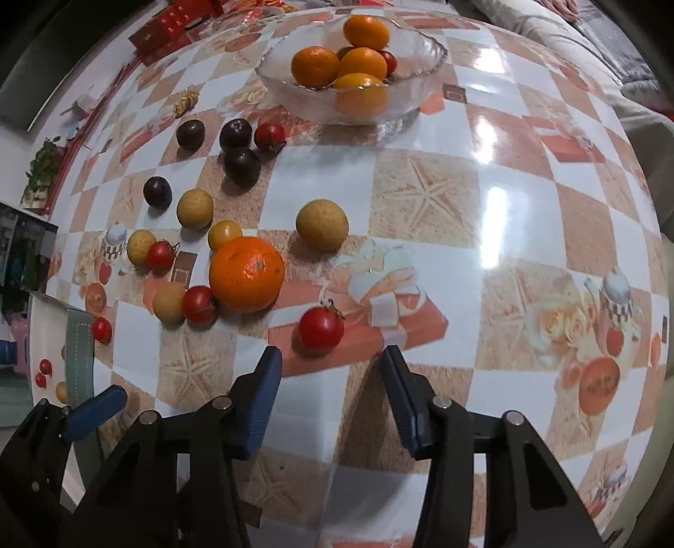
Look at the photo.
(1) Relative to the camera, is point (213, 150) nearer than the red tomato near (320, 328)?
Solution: No.
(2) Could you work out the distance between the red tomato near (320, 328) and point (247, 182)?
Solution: The straight-line distance between the red tomato near (320, 328) and point (247, 182) is 4.2 inches.
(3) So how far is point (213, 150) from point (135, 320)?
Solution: The actual distance between point (213, 150) and point (135, 320) is close to 5.8 inches.
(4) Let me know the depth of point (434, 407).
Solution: The distance between the camera and point (434, 407) comes out to 2.8 inches.
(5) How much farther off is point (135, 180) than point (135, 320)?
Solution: Point (135, 180) is more remote from the camera than point (135, 320) by 1.2 inches.
